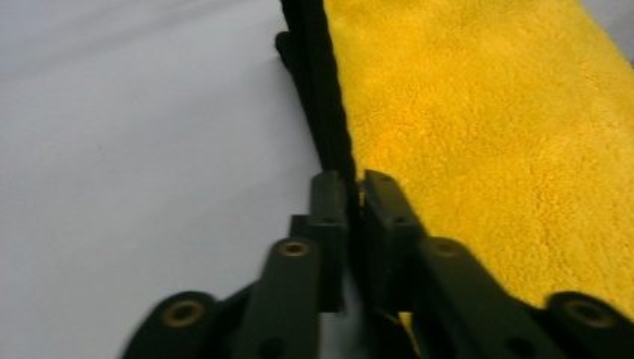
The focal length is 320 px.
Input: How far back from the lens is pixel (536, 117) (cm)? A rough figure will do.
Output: Roughly 13 centimetres
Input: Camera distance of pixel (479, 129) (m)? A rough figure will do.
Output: Roughly 0.13 metres
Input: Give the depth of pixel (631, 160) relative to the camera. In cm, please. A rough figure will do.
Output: Roughly 11 centimetres
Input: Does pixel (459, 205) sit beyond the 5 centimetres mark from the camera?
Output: Yes
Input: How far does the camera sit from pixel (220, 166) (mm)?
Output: Roughly 131 millimetres
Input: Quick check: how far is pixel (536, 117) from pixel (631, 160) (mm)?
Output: Roughly 33 millimetres
